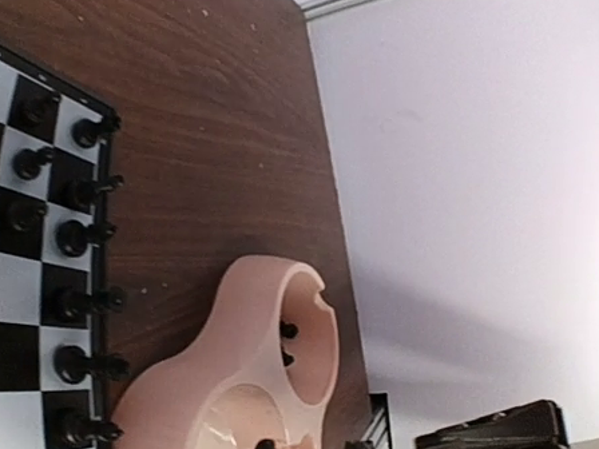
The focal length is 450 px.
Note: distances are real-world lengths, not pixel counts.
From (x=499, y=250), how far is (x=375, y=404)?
1.096 ft

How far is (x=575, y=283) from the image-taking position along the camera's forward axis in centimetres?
61.0

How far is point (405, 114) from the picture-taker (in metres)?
0.730

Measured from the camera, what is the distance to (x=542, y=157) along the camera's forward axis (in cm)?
63.8

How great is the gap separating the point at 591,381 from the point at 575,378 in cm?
2.9

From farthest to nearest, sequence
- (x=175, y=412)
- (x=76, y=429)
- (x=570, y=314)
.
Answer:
(x=570, y=314) → (x=175, y=412) → (x=76, y=429)

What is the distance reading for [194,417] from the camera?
0.231 metres

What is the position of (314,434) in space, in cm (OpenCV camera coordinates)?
(1.3, 18.3, 36.2)

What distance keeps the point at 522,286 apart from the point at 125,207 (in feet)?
1.965

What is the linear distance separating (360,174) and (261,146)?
30.6 cm

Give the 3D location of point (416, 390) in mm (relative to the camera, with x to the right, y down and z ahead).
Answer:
(196, 280, 704)

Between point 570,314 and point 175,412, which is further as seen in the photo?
point 570,314

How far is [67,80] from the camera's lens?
22.7cm

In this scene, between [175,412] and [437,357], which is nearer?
[175,412]

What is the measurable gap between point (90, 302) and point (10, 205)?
6.2 centimetres

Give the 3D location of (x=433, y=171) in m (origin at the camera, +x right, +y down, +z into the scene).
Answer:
(0.219, -0.086, 0.708)

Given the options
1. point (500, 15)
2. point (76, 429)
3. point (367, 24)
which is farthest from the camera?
point (367, 24)

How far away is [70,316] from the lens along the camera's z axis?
0.202 metres

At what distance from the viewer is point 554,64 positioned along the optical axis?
631 millimetres

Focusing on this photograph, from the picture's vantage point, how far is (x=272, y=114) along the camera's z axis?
1.737 ft

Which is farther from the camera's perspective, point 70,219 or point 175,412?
point 175,412

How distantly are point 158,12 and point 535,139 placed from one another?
1.908 feet

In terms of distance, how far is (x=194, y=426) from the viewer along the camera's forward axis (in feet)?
0.746
